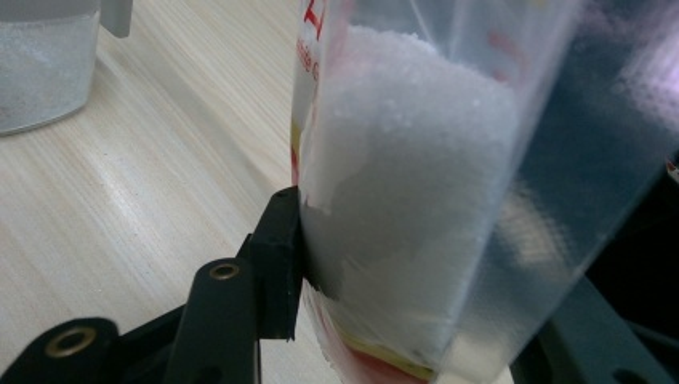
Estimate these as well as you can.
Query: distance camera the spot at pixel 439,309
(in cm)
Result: about 6.2 centimeters
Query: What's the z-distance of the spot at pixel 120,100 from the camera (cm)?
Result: about 22.6 centimeters
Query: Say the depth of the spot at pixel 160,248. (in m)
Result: about 0.185 meters
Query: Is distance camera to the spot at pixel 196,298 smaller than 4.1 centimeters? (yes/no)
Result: no
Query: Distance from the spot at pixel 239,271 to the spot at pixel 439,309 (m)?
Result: about 0.039 meters
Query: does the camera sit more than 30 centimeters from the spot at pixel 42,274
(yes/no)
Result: no
